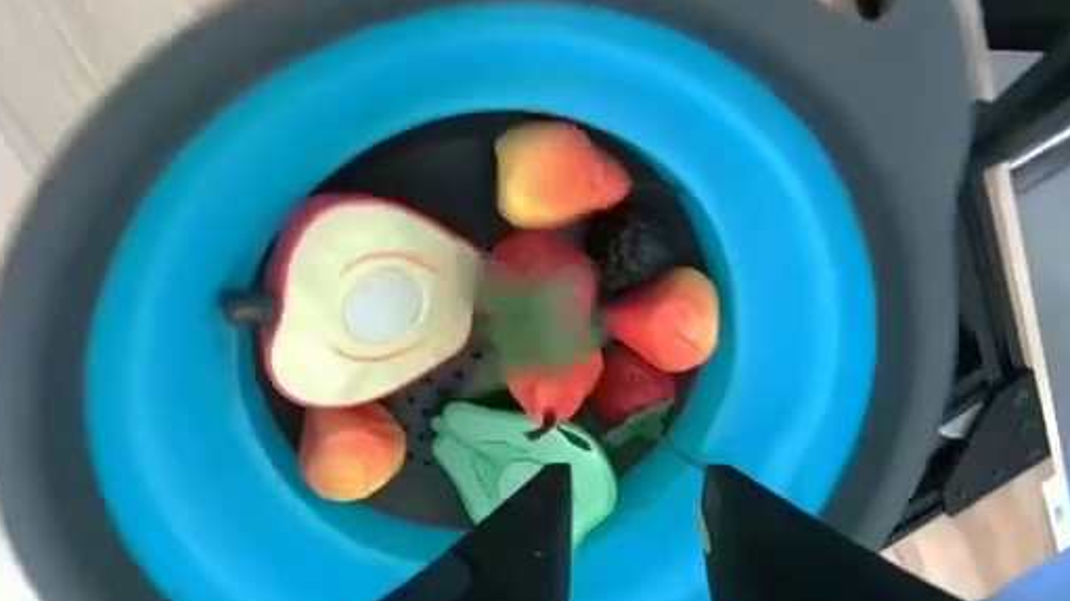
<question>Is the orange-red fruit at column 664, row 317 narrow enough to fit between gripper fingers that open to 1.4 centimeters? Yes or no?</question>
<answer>No.</answer>
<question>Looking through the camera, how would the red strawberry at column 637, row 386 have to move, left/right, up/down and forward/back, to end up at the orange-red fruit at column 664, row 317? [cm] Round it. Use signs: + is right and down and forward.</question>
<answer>(+1, -2, -1)</answer>
